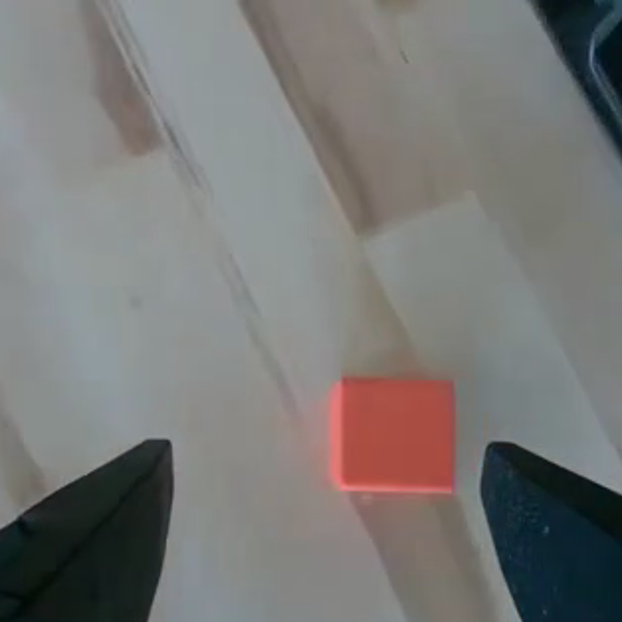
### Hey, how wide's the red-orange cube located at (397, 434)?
3.3 centimetres or so.

